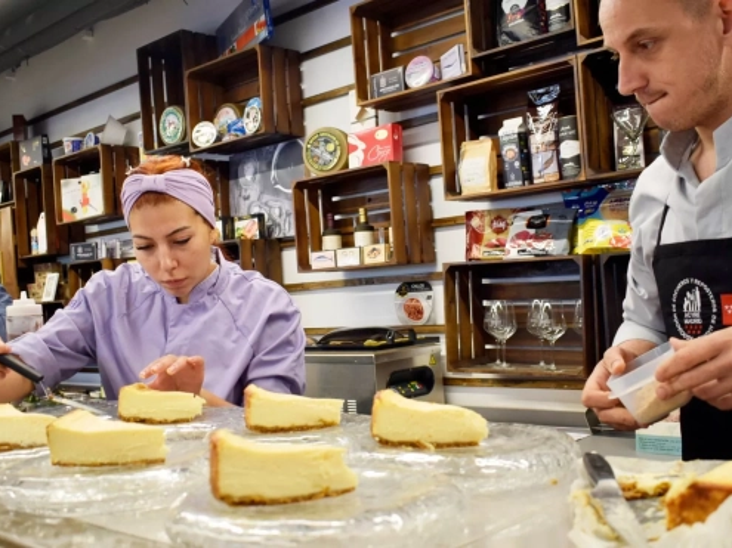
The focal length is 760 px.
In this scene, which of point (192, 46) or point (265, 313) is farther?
point (192, 46)

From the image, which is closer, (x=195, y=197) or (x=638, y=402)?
(x=638, y=402)

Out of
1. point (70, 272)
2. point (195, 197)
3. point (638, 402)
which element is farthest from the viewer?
point (70, 272)

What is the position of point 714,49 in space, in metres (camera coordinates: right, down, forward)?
(0.64, -0.41, 1.37)

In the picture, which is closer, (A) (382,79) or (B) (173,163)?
(B) (173,163)

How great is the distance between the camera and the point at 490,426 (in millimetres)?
1194

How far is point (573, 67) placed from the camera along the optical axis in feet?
9.97

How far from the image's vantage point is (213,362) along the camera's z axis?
212 cm

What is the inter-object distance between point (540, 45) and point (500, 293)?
3.70ft

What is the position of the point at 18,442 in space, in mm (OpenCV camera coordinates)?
(-571, 278, 1288)

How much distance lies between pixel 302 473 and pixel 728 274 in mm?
973

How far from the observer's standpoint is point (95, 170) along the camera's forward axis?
6.02 m

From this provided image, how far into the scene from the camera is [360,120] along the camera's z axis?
4081mm

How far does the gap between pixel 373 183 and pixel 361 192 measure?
0.32 ft

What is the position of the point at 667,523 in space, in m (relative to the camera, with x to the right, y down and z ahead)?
(0.27, 0.23, 0.68)

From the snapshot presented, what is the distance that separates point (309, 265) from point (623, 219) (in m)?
1.78

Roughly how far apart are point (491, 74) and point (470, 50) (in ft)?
0.55

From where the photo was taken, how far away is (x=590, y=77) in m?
2.99

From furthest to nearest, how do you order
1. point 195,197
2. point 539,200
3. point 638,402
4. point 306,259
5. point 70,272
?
point 70,272
point 306,259
point 539,200
point 195,197
point 638,402

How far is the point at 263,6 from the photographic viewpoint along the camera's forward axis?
13.7 feet

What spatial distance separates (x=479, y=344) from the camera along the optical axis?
361 centimetres

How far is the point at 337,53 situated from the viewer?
4.20 metres

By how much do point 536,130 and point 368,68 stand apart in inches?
41.8
